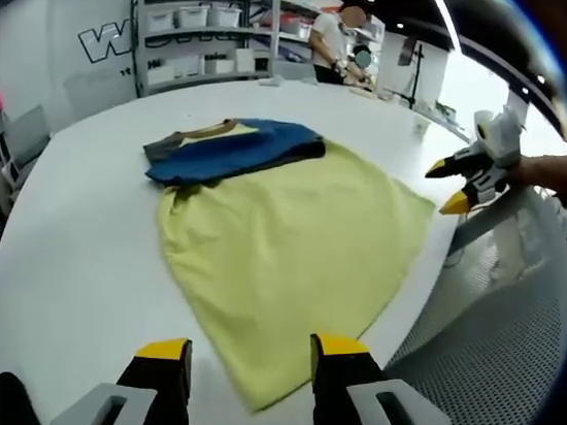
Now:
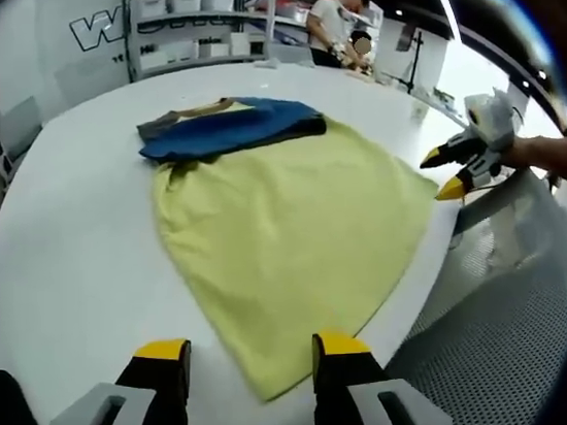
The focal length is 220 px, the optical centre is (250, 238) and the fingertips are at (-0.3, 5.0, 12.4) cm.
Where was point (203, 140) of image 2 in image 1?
[207, 164]
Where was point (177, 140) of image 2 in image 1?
[182, 163]
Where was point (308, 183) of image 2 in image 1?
[308, 205]
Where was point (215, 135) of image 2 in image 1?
[219, 159]
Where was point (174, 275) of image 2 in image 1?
[177, 295]
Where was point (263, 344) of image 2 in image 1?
[258, 358]
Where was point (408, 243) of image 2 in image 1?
[402, 265]
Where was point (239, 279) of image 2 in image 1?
[238, 299]
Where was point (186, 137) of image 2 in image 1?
[190, 161]
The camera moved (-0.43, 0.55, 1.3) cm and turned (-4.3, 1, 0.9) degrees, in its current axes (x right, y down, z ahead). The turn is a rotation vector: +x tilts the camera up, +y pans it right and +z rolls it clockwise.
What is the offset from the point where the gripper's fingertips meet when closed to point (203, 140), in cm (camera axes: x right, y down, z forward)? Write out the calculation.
In image 1: (207, 164)
Lens distortion: small
With the camera's turn undone = (207, 164) rotated by (4.3, -1, -0.9) degrees = (200, 146)
Shift in y = 146 - 140 = 6 px, too small to triangulate
Depth by eye ≈ 26.2 cm
Right of the camera ≈ -6.1 cm
Down from the camera ≈ -12.7 cm
Offset = (right, down, depth) - fingertips = (-6.1, -12.7, 26.2) - (-0.3, 5.0, 12.4) = (-5.8, -17.7, 13.8) cm
Would the fingertips close on that exact spot? no
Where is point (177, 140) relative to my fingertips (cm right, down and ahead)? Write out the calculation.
In image 1: (182, 163)
Lens distortion: too large to triangulate
Depth by eye ≈ 25.6 cm
Right of the camera ≈ -9.5 cm
Down from the camera ≈ -12.7 cm
Offset = (right, down, depth) - fingertips = (-9.5, -12.7, 25.6) - (-0.3, 5.0, 12.4) = (-9.2, -17.7, 13.2) cm
Would the fingertips close on that exact spot? no
